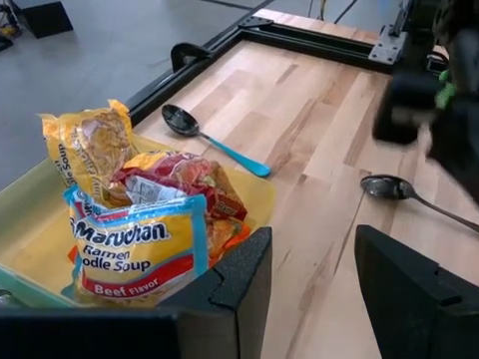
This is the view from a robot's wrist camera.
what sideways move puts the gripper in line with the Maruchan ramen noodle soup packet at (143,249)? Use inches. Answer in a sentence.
Laterally, the Maruchan ramen noodle soup packet at (143,249) lies away from the gripper tips by 4.6in left.

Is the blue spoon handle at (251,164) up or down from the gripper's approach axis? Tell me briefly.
Shift down.

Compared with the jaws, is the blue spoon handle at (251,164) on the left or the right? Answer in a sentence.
The blue spoon handle at (251,164) is positioned to the gripper's left.

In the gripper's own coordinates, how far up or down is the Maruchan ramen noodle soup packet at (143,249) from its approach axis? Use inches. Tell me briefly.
Go 3.0in down.

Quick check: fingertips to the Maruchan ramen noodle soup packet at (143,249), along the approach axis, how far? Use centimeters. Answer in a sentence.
For the fingertips to be even with the Maruchan ramen noodle soup packet at (143,249), the arm must advance 11.5cm.

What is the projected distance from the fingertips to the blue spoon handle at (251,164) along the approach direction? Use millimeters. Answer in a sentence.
To be level with the blue spoon handle at (251,164), the gripper must still advance 333mm.

